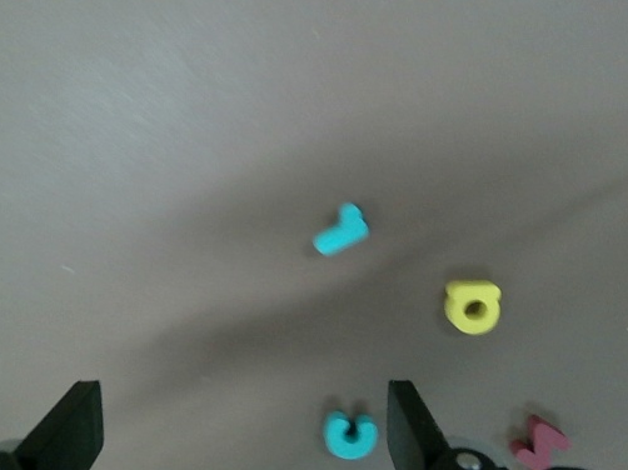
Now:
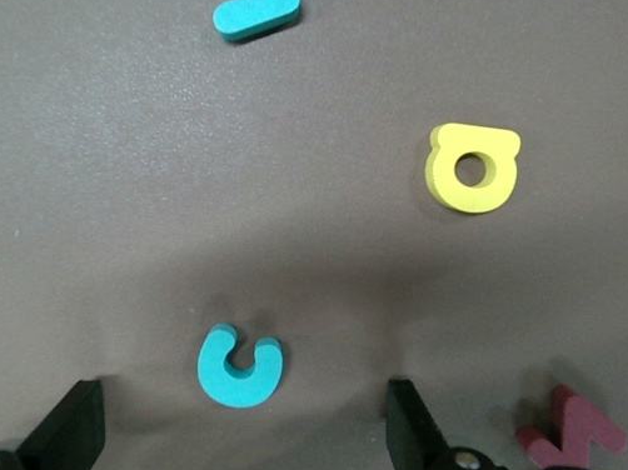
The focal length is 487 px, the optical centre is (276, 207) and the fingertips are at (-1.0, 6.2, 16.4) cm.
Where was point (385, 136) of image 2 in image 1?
[420, 292]
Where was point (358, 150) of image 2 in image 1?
[404, 302]
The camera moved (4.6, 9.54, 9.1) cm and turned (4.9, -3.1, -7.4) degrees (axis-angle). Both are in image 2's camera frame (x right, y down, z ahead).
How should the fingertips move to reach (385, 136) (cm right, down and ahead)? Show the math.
In image 1: (420, 292)
Lens distortion: small
Without the rotation = (420, 292) rotated by (-4.9, 3.1, 7.4) degrees = (437, 358)
Disparity in y = 358 - 136 = 222 px
Pixels from centre = 358 - 207 = 151 px
Depth = (focal length * move down - pixels from centre * move ahead) / disparity = (487 * 9.54 - 151 * 9.1) / 222 = (4645.98 - 1374.1) / 222 = 3271.88 / 222 = 14.7 cm
Right of the camera = (x - centre x) * depth / focal length = (385 - 276) * 14.7 / 487 = 3.3 cm
Down from the camera = (y - centre y) * depth / focal length = (136 - 207) * 14.7 / 487 = -2.1 cm
Offset = (right, down, depth) - fingertips = (3.3, -2.1, 14.7) - (-1.0, 6.2, 16.4) = (4.3, -8.3, -1.7) cm
Would the fingertips close on that exact spot? no
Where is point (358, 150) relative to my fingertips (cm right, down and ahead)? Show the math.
In image 1: (404, 302)
Lens distortion: small
Without the rotation = (404, 302) rotated by (-4.9, 3.1, 7.4) degrees = (419, 366)
Disparity in y = 366 - 150 = 216 px
Pixels from centre = 366 - 207 = 159 px
Depth = (focal length * move down - pixels from centre * move ahead) / disparity = (487 * 9.54 - 159 * 9.1) / 216 = (4645.98 - 1446.9) / 216 = 3199.08 / 216 = 14.8 cm
Right of the camera = (x - centre x) * depth / focal length = (358 - 276) * 14.8 / 487 = 2.5 cm
Down from the camera = (y - centre y) * depth / focal length = (150 - 207) * 14.8 / 487 = -1.7 cm
Offset = (right, down, depth) - fingertips = (2.5, -1.7, 14.8) - (-1.0, 6.2, 16.4) = (3.5, -7.9, -1.6) cm
Would the fingertips close on that exact spot? no
